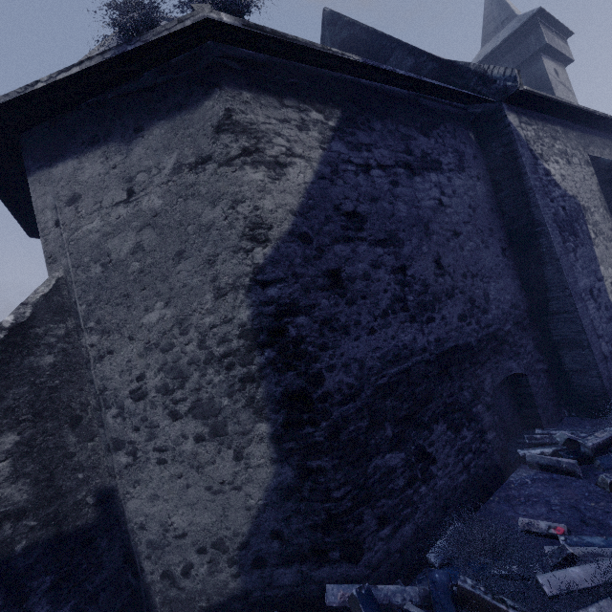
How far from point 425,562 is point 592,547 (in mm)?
1862

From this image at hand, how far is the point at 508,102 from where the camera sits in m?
6.64

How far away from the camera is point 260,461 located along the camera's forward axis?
3.74 metres

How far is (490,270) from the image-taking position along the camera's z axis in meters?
6.23

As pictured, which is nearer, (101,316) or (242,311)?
(242,311)

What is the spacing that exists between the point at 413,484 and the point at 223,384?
2.87 meters

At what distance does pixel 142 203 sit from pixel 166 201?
1.25 ft

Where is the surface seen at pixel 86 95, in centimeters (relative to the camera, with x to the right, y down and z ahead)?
(-300, -288, 418)

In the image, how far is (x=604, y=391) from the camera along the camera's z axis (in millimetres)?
6059

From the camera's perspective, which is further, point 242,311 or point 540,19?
point 540,19

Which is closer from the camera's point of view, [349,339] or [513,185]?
[349,339]

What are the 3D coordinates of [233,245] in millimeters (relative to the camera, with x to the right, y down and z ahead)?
(-920, -774, 3898)

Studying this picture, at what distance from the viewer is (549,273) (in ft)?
21.1

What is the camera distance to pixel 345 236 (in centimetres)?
446

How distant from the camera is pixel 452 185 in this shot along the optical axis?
6133 millimetres

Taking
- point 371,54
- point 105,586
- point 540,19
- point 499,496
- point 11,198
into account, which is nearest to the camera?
point 105,586

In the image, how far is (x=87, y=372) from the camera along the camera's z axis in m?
4.25

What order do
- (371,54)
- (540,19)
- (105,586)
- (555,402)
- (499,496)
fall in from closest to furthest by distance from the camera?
(105,586) → (499,496) → (555,402) → (371,54) → (540,19)

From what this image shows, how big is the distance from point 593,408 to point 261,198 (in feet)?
25.3

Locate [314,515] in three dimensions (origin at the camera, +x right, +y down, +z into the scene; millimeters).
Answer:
(96, 2468, 3598)

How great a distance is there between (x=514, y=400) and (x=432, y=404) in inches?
123

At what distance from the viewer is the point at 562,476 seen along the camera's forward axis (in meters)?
4.88

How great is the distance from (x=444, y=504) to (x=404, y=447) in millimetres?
1101
